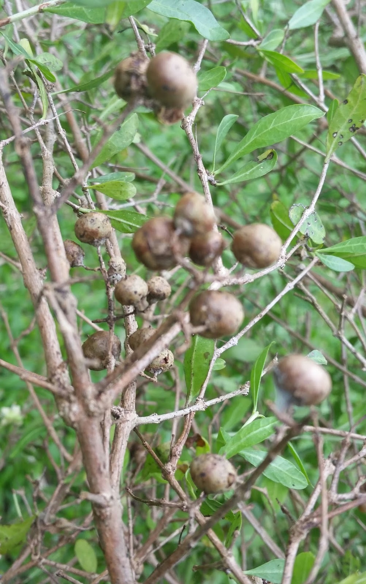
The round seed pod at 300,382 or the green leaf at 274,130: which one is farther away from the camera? The green leaf is deeper.
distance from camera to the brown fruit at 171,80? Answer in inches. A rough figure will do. Somewhere near 4 inches.
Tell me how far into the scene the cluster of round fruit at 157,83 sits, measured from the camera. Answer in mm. 96 millimeters, roughly.
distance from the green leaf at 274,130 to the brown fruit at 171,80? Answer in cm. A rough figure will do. Somewhere around 4 centimeters.
